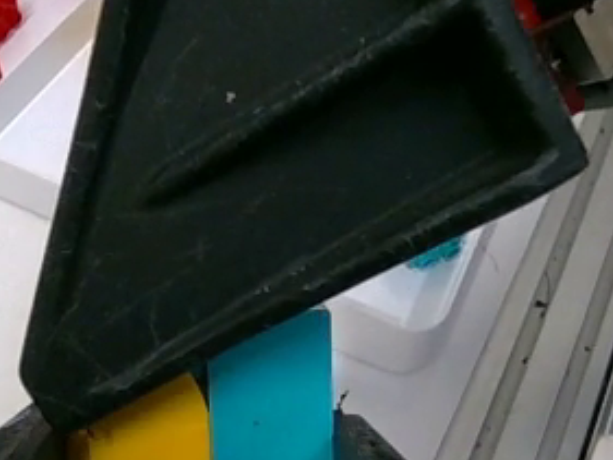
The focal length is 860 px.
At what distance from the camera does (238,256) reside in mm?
115

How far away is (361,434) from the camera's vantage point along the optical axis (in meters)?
0.127

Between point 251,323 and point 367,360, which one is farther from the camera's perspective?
point 367,360

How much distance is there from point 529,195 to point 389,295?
353 millimetres

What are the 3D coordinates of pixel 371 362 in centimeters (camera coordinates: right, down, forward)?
(3.2, 6.7, 42.8)

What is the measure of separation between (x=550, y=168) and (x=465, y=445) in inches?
13.27

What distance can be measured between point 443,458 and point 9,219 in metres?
0.267

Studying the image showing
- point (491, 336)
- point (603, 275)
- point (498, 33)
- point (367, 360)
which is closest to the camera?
point (498, 33)

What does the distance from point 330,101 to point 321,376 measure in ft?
0.137

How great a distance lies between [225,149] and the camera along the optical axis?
0.112 m

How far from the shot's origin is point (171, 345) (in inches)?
4.56

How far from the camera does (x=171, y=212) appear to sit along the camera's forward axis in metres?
0.114

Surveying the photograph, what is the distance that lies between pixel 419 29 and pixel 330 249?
2.9 centimetres

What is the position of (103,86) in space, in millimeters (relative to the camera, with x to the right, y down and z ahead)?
(-26, -18, 109)

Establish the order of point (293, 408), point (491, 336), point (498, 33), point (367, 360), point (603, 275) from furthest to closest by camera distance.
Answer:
point (603, 275) > point (491, 336) > point (367, 360) > point (293, 408) > point (498, 33)

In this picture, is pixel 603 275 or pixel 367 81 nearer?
pixel 367 81

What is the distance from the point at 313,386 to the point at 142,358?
2.7cm

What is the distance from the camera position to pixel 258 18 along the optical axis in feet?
0.366

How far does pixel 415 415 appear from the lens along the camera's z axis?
1.368 ft

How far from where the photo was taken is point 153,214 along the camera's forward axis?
0.114m

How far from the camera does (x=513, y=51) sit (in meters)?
0.103

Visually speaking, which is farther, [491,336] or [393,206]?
[491,336]

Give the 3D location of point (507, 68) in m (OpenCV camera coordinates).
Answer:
(0.023, -0.018, 0.104)
